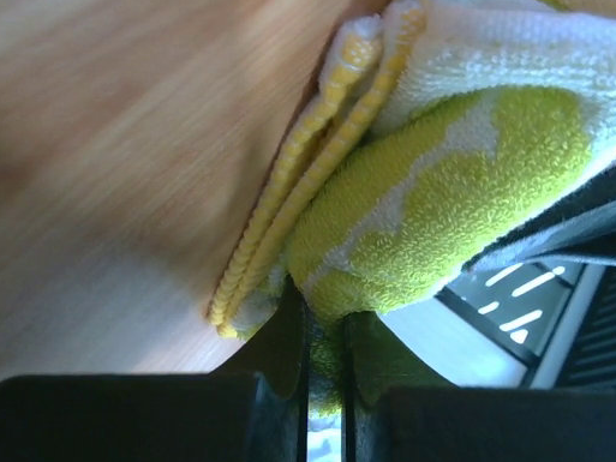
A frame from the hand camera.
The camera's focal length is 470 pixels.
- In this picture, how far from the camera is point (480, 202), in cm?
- 9.3 cm
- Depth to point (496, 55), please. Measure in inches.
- 3.2 in
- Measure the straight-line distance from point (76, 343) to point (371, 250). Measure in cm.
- 6.0 cm
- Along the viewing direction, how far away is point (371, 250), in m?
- 0.104 m
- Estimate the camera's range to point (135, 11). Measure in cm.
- 4.4 cm
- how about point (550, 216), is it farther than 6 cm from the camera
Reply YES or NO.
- YES
